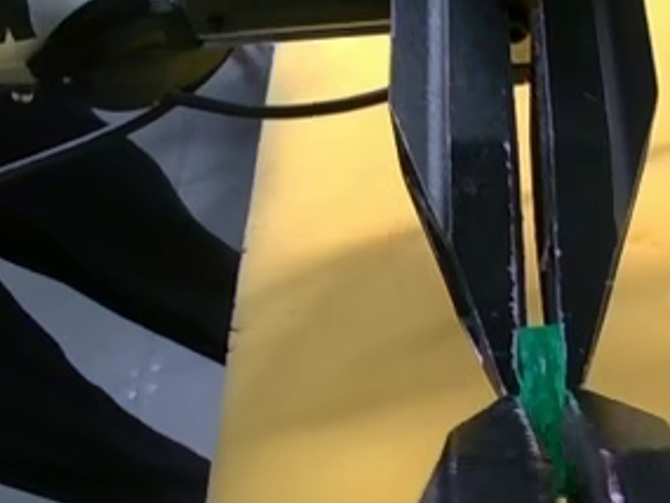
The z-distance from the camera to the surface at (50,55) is twenty-nine centimetres.
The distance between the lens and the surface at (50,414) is eighty-five centimetres.
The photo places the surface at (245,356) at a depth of thirty-eight centimetres.
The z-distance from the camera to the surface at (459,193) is eleven centimetres.
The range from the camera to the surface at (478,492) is seven centimetres.
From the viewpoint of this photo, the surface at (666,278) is thirty centimetres away.
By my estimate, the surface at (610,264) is eleven centimetres from the camera.
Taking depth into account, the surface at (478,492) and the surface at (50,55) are twenty-six centimetres apart.
